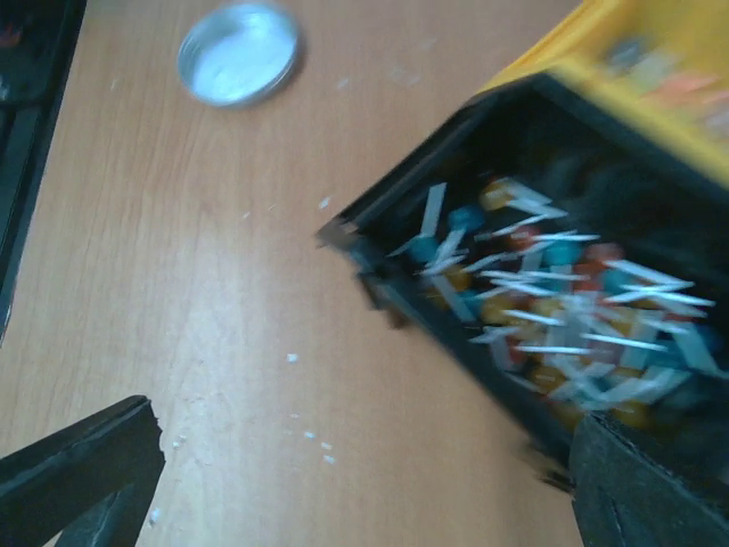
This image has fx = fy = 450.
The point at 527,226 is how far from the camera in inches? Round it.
9 in.

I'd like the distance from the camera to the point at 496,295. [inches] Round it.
9 in.

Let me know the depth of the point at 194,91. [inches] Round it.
12 in.

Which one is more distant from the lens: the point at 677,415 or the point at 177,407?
The point at 177,407.

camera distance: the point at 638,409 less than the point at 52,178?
Yes.

